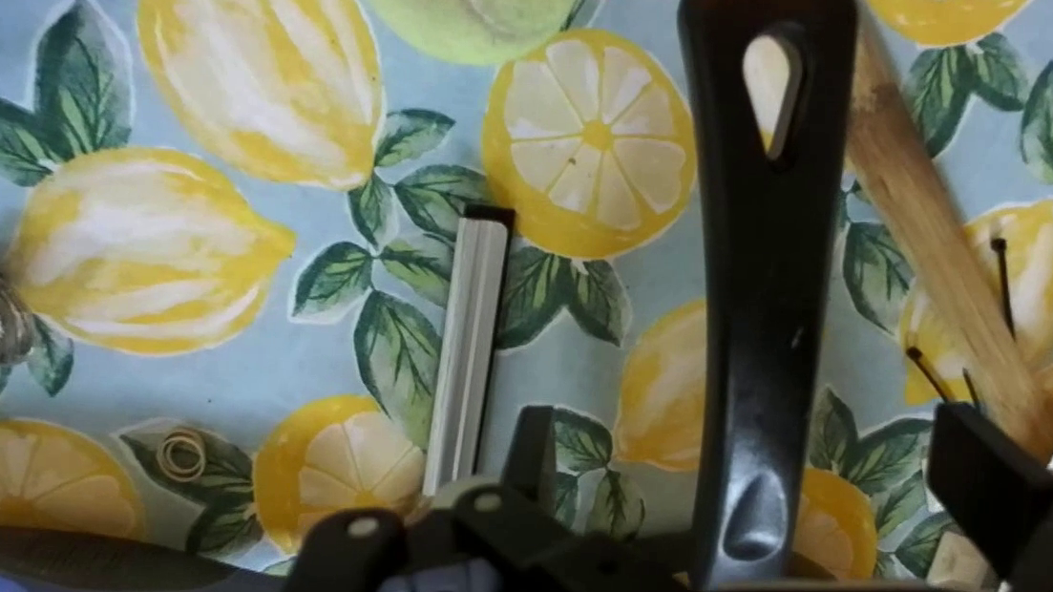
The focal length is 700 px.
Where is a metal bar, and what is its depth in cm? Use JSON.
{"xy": [468, 339], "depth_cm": 24.8}
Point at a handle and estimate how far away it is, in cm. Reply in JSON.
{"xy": [764, 310], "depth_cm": 15.1}
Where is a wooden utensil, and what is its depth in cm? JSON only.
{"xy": [940, 243], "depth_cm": 26.5}
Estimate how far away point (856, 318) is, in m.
0.276
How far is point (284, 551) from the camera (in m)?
0.260
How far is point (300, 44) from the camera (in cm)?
22.9
